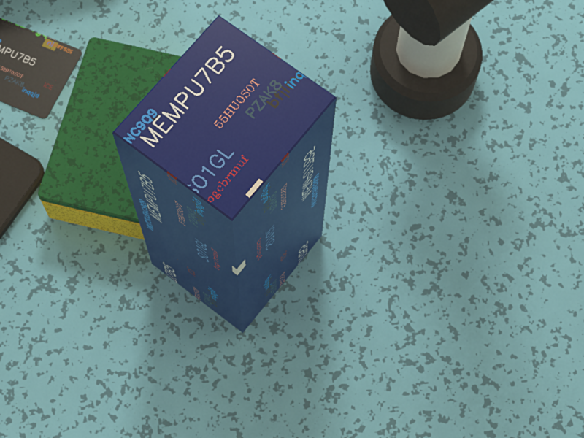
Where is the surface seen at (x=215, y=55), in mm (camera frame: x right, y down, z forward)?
(-36, -78, 590)

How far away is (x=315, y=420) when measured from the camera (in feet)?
2.395

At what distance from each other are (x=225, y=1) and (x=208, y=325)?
0.732 ft

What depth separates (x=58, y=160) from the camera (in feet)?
2.445

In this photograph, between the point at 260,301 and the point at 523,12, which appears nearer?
the point at 260,301

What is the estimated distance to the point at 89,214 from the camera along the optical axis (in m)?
0.745

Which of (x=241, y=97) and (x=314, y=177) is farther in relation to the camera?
(x=314, y=177)

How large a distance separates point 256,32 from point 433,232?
179mm

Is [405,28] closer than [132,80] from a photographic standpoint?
Yes

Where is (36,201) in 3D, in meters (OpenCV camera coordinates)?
(-0.160, -0.011, 0.775)

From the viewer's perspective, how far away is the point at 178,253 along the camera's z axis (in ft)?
2.260

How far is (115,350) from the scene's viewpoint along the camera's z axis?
0.743m

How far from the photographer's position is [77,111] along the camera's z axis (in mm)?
757

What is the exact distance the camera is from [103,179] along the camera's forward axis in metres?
0.742

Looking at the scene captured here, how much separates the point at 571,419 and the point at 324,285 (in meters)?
0.167

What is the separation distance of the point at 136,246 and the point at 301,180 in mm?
173

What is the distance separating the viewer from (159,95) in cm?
58.3
